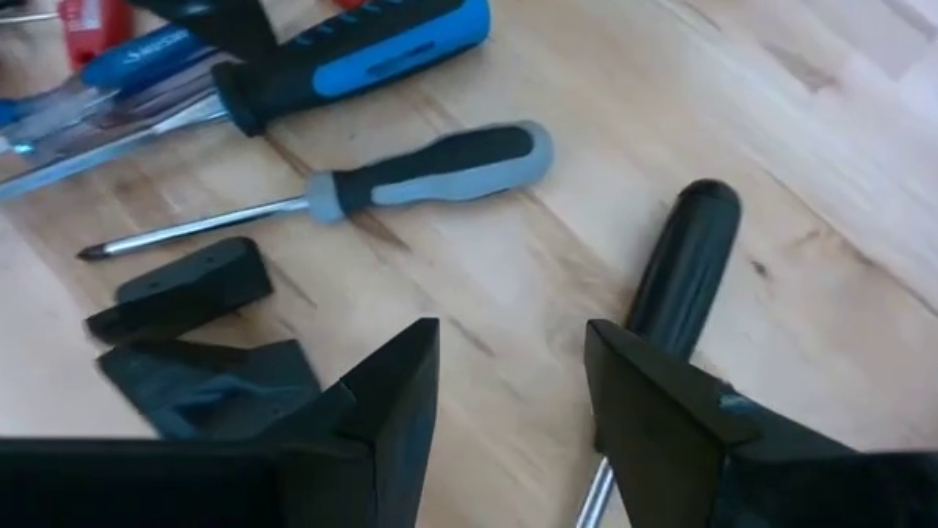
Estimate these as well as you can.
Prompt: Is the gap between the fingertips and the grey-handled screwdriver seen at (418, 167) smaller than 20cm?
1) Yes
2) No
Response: 1

